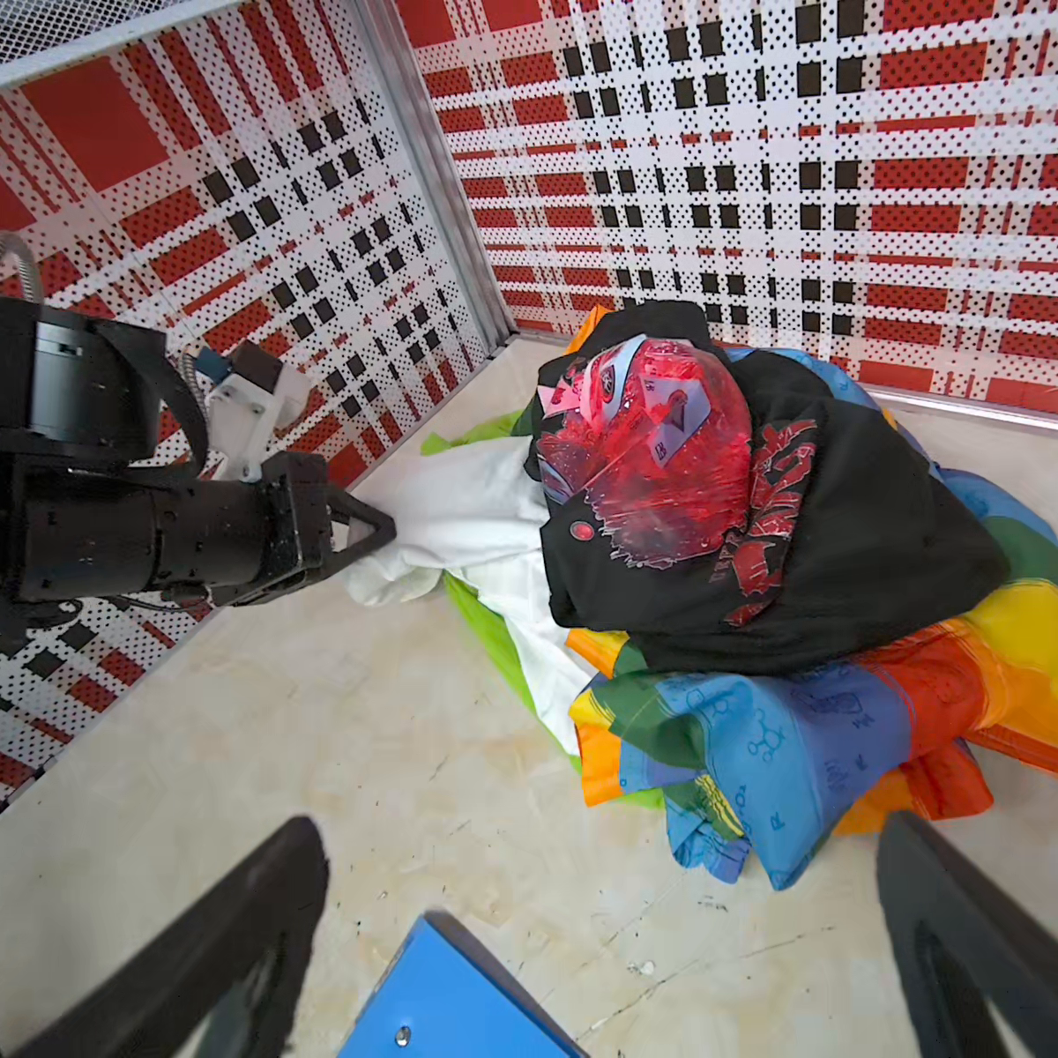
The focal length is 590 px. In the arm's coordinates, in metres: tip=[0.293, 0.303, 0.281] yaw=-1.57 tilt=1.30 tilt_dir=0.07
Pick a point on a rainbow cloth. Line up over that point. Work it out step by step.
Rainbow cloth: at (896, 724)
Where the gripper would land: below the picture
Gap right in the picture: about 0.096 m
Gap up in the picture: about 0.098 m
Picture right, in the arm's axes = (cos(yaw), sin(yaw)) = (cos(-1.57), sin(-1.57)) = (0.001, -1.000)
Picture up, in the arm's axes = (-sin(yaw), cos(yaw)) = (1.000, 0.001)
Move = gap right * picture right + gap up * picture up = 0.096 * (0.001, -1.000) + 0.098 * (1.000, 0.001) = (0.098, -0.096) m
Target = tip + move = (0.293, 0.303) + (0.098, -0.096) = (0.391, 0.207) m
Length of the move = sqrt(0.098^2 + (-0.096)^2) = 0.137 m
Already lined up (within 0.02 m)? 0.137 >= 0.02, so no
